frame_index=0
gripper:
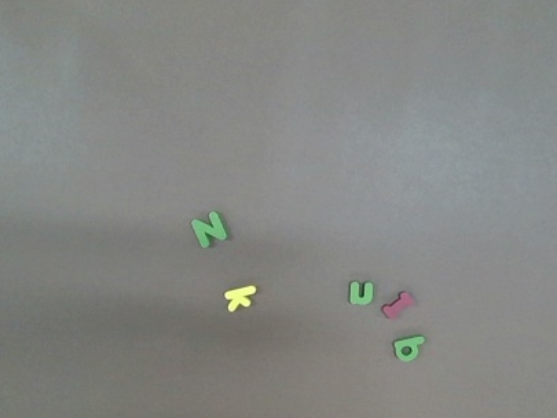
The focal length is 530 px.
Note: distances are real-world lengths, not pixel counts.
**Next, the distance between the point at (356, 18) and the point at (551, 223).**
29.0 centimetres

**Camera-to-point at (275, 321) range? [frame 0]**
56.8 centimetres

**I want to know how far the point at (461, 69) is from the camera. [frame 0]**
53.8 centimetres

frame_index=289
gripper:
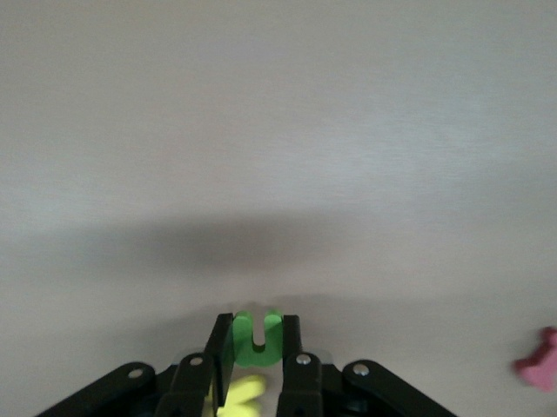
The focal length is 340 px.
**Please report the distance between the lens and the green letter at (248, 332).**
14.7 centimetres

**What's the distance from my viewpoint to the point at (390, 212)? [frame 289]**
17.7 centimetres

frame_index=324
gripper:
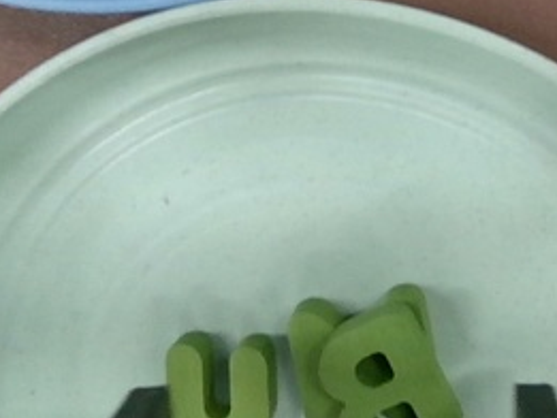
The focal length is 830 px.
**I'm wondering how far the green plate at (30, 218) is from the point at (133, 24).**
5.7 centimetres

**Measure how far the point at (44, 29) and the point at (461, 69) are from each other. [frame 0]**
42.8 centimetres

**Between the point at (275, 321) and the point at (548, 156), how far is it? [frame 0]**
33.3 centimetres

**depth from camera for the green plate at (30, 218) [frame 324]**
19.2 centimetres

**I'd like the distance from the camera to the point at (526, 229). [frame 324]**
17.1 centimetres

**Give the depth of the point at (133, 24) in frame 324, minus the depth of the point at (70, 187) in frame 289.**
-2.6 centimetres

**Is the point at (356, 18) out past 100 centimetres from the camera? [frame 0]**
No

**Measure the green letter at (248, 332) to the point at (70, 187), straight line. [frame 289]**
12.6 centimetres

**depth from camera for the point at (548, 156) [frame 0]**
53.0 centimetres

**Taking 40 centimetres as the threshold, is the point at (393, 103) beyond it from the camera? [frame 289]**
No

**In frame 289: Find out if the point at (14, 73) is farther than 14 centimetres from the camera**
Yes

